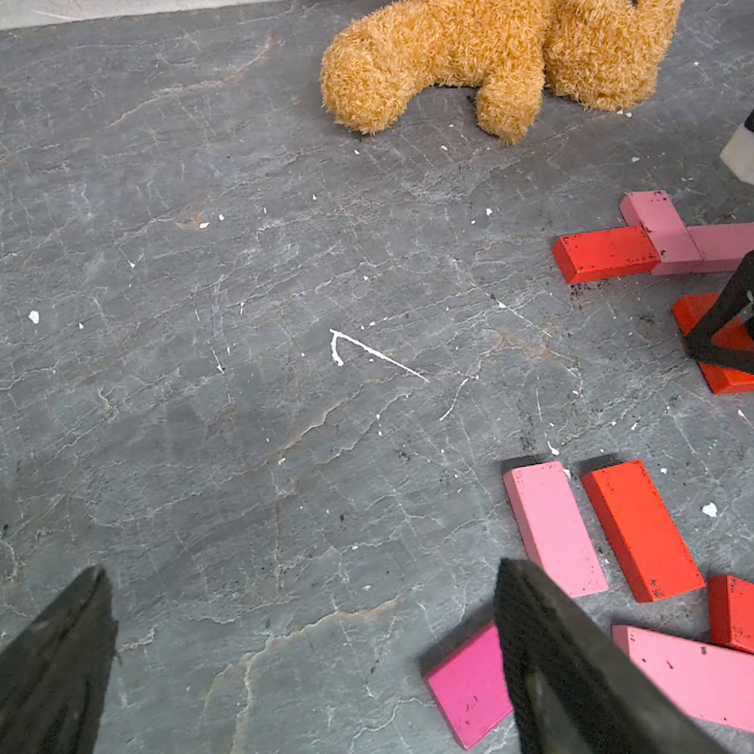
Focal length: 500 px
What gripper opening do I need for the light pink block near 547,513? 3.3 centimetres
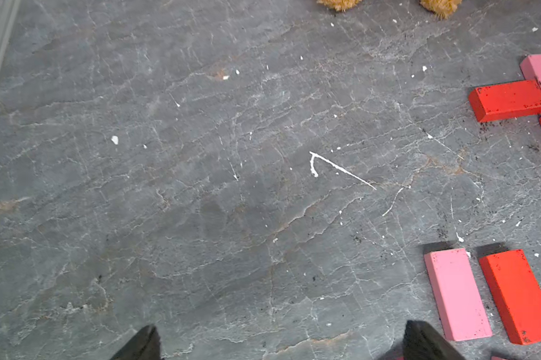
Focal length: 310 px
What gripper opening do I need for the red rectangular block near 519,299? 3.4 centimetres
